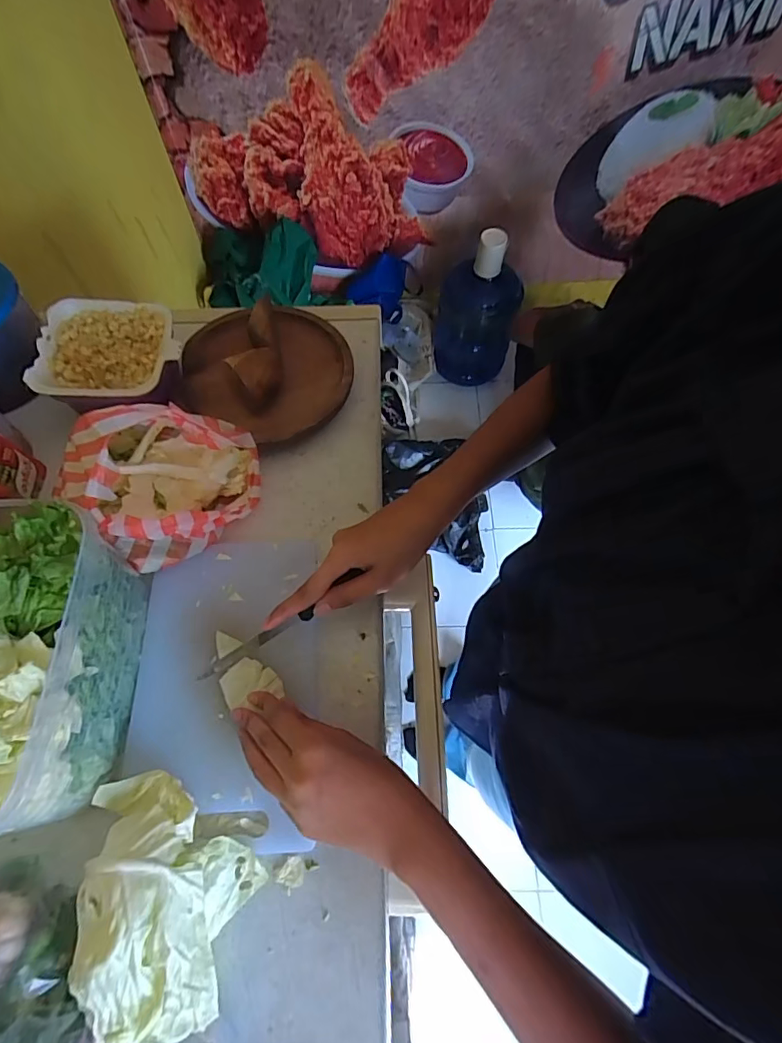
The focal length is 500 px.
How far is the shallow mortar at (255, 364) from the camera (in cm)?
53.1
